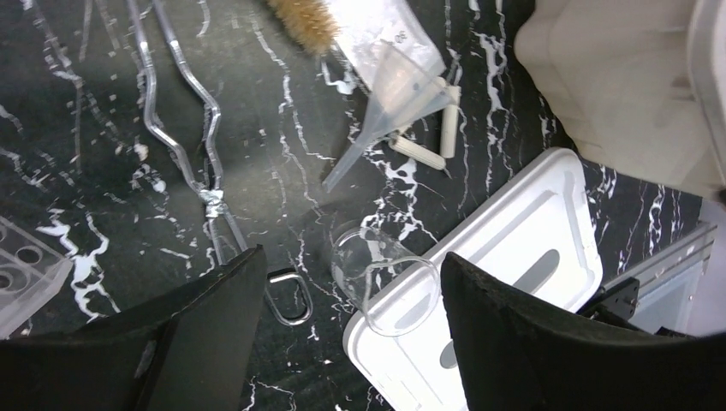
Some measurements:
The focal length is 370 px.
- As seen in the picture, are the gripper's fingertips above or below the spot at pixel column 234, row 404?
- Above.
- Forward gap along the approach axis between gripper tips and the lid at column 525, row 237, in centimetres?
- 12.6 centimeters.
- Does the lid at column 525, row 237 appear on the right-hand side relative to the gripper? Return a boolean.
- True
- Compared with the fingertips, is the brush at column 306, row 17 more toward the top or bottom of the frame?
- Top.
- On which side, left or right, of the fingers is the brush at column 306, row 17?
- Left.
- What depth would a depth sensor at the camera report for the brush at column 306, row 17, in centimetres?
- 20.8 centimeters.
